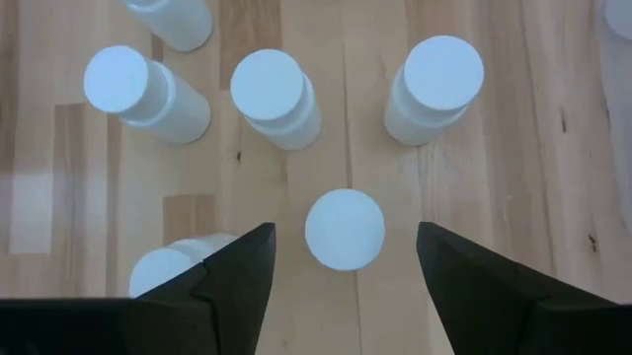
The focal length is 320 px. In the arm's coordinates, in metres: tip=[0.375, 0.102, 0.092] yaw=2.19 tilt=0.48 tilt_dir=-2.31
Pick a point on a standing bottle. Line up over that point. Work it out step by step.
Standing bottle: at (344, 229)
Spot straight below the gripper: (349, 229)
Error right in the picture ~ -0.002 m
Error up in the picture ~ 0.000 m
Picture right, in the arm's axes = (cos(yaw), sin(yaw)) = (cos(2.19), sin(2.19)) = (-0.580, 0.814)
Picture up, in the arm's axes = (-sin(yaw), cos(yaw)) = (-0.814, -0.580)
Move = error right * picture right + error up * picture up = -0.002 * (-0.580, 0.814) + 0.000 * (-0.814, -0.580) = (0.001, -0.002) m
Goal = tip + move = (0.375, 0.102) + (0.001, -0.002) = (0.376, 0.100) m
Distance to move = sqrt(0.001**2 + (-0.002)**2) = 0.002 m
Lined up before the move (within 0.02 m)? 0.002 < 0.02, so yes
